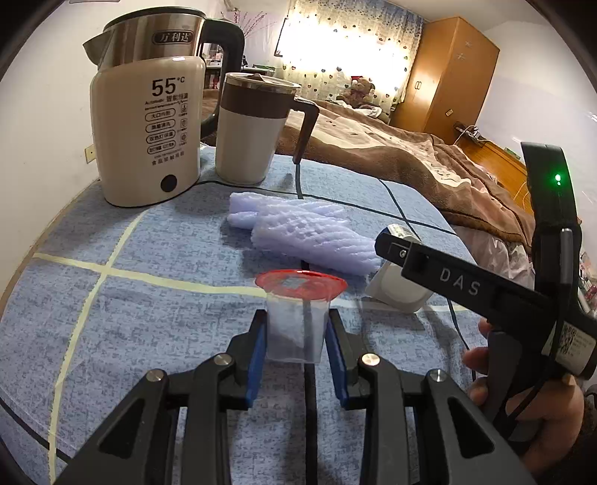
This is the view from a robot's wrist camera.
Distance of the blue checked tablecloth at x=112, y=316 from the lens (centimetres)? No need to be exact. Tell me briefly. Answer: The distance between the lens and the blue checked tablecloth at x=112, y=316 is 12 centimeters.
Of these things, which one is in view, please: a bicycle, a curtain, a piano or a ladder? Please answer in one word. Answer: Curtain
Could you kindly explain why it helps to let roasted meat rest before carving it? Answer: Resting lets the juices settle back through the meat, so less of them run out when it is cut.
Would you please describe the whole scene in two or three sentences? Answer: The photo shows a room seen from a gripper held over a table with a blue cloth, with its two black jaws on either side of a clear container with a red rim. Several items stand or lie on the cloth, and a hand holds a black device on the right. Behind the table are a bed with brown covers, a bright curtained window and wooden furniture.
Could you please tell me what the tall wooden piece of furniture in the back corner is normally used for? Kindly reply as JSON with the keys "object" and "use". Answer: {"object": "wardrobe", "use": "storing clothes and other belongings"}
